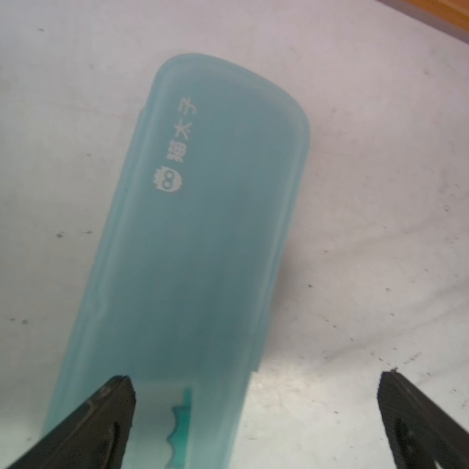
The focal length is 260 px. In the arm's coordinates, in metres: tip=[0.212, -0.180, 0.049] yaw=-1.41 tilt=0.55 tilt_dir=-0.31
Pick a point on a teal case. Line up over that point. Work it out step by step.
Teal case: pixel (205, 244)
Where the gripper would land: (229, 351)
Offset right in the picture ≈ -0.011 m
Offset up in the picture ≈ 0.046 m
Picture right, in the arm's axes = (cos(yaw), sin(yaw)) = (cos(-1.41), sin(-1.41)) = (0.160, -0.987)
Picture up, in the arm's axes = (-sin(yaw), cos(yaw)) = (0.987, 0.160)
Move = offset right × picture right + offset up × picture up = -0.011 × (0.160, -0.987) + 0.046 × (0.987, 0.160) = (0.044, 0.018) m
Target = tip + move = (0.212, -0.180) + (0.044, 0.018) = (0.256, -0.162) m
Distance to move = √(0.044² + 0.018²) = 0.048 m
Lined up to begin with (within 0.02 m)? 0.048 ≥ 0.02, so no
